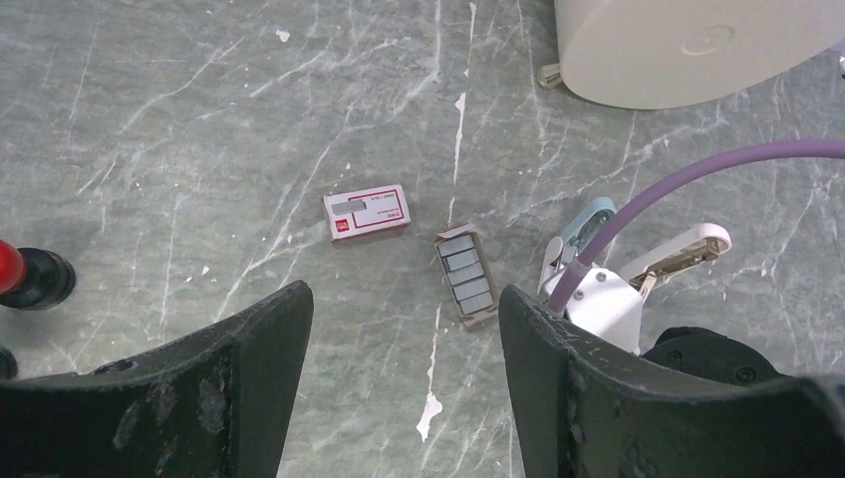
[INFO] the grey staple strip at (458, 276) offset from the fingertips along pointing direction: 14 cm
